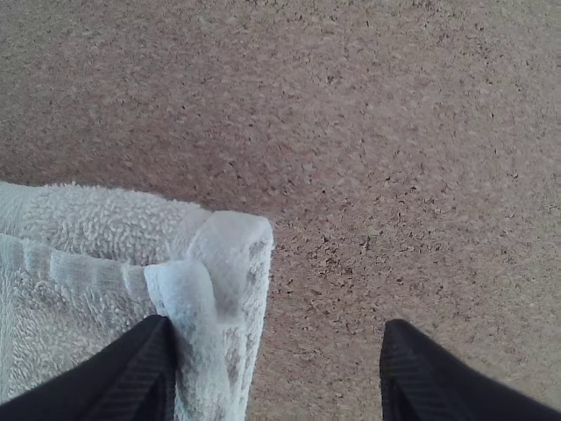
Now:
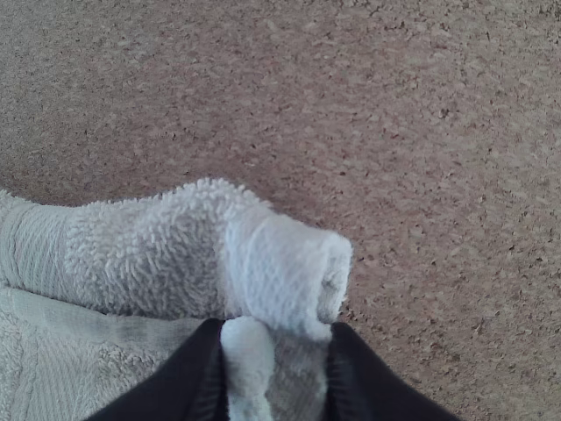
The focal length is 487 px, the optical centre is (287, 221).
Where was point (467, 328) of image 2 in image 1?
[356, 245]
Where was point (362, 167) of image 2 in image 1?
[265, 120]
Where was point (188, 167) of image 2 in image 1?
[132, 126]
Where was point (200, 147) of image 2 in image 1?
[142, 110]
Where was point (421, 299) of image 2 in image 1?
[315, 221]
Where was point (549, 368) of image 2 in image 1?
[436, 283]
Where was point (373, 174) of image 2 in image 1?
[274, 124]
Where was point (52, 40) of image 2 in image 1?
[26, 31]
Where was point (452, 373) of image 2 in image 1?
[347, 285]
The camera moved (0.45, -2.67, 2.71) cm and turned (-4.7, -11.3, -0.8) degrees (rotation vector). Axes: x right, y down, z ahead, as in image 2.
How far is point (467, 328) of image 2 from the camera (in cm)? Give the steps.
In image 1: (356, 245)
Lens distortion: too large to triangulate
Depth ~ 9.6 cm
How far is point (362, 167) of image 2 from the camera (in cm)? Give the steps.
In image 1: (265, 120)
Lens distortion: small
Without the rotation = (265, 120) rotated by (4.7, 11.3, 0.8) degrees = (364, 76)
Parallax in y = 76 - 167 = -91 px
Pixels from centre = 76 - 221 = -145 px
Depth = (focal length * move down - pixels from centre * move ahead) / parallax = (487 * (-2.67) - (-145) * 2.71) / (-91) = (-1300.29 - (-392.95)) / (-91) = -907.34 / (-91) = 10.0 cm
